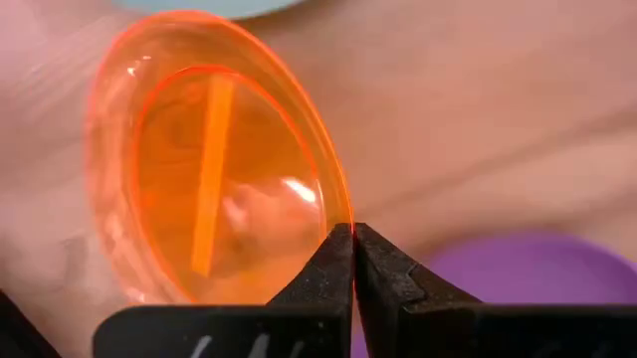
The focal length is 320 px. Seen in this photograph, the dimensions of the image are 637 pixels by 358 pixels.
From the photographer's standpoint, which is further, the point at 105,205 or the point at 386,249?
the point at 105,205

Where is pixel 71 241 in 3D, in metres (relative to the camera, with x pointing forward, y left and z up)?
(0.189, 0.149, -0.035)

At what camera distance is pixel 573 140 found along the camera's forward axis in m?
0.182

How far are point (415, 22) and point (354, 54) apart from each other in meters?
0.033

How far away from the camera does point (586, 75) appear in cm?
17.0

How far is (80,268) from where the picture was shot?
0.644 feet

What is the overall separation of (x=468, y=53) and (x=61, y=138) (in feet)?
0.711

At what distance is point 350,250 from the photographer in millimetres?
81

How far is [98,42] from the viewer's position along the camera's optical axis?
15.3cm

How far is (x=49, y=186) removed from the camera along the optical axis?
17.7 centimetres

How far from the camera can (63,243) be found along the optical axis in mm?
190

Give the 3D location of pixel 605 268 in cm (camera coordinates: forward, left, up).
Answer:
(18.9, -16.8, -5.1)

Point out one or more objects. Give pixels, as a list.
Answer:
- glossy translucent orange plate (214, 160)

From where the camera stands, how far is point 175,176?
16.3 cm

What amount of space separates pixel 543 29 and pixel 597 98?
52 mm

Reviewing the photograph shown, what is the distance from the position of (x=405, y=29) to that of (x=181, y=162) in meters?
0.129

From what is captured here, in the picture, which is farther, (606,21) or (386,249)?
(606,21)

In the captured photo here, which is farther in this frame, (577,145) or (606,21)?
(577,145)
